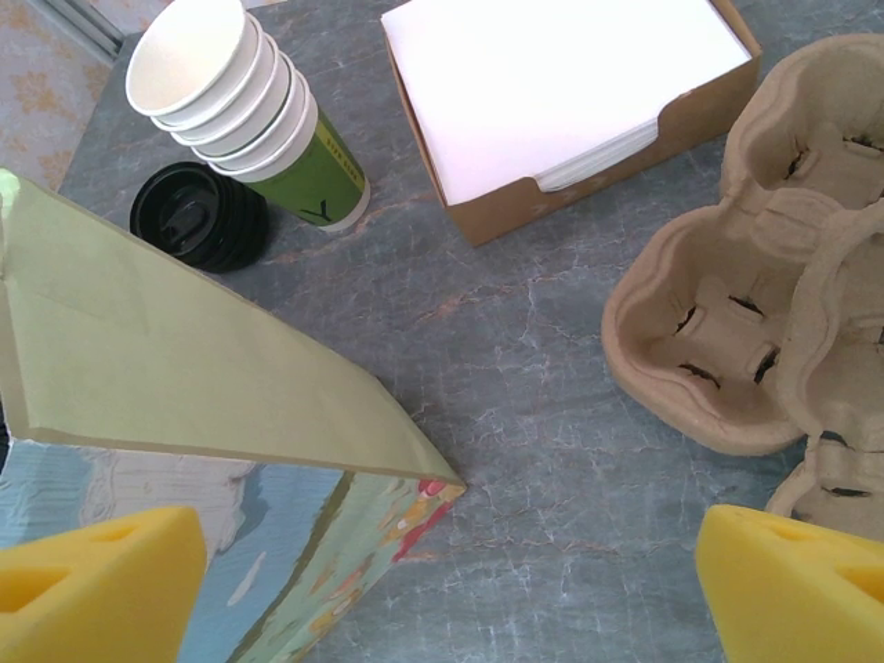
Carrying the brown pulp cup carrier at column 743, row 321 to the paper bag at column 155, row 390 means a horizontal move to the left in the frame.
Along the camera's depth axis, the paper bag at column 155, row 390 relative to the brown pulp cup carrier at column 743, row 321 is closer.
